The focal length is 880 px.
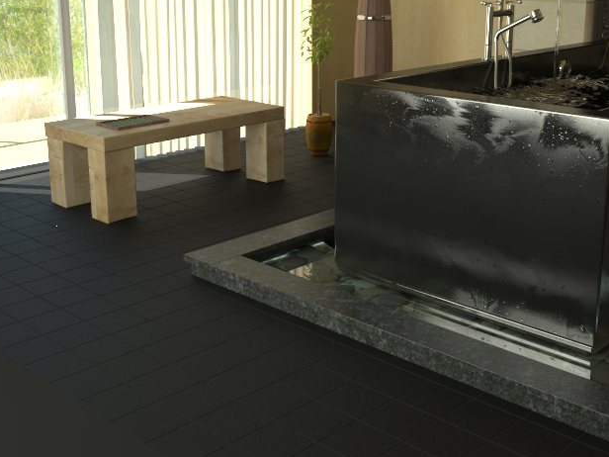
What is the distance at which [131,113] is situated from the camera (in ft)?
14.6

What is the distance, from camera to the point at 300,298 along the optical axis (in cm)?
296

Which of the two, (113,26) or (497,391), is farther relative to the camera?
(113,26)

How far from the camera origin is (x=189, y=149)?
5454 millimetres

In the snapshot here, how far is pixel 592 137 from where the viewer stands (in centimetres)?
250

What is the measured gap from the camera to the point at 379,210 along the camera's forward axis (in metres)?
3.15

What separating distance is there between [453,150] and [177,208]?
1782 mm

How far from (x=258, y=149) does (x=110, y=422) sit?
8.16 feet

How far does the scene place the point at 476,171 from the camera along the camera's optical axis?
2811 mm

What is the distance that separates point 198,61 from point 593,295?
10.8 feet

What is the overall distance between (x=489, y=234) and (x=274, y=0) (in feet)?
10.8

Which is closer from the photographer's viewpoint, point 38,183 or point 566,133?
point 566,133

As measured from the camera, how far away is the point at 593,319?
2.64m

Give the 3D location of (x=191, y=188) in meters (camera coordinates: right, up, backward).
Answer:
(-0.59, 0.21, -4.59)

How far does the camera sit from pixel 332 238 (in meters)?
3.76

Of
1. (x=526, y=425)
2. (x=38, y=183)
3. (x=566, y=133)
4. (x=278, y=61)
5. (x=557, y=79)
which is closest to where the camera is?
(x=526, y=425)

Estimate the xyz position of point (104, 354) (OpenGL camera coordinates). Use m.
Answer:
(-0.62, -0.39, -2.75)

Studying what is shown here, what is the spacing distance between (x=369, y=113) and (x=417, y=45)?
3302mm

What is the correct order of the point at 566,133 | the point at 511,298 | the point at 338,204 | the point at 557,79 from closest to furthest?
1. the point at 566,133
2. the point at 511,298
3. the point at 338,204
4. the point at 557,79

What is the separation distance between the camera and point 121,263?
3519 mm

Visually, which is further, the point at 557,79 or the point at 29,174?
the point at 29,174

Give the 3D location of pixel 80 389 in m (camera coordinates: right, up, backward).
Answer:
(-0.64, -0.45, -2.54)

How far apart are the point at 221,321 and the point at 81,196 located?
1.62m
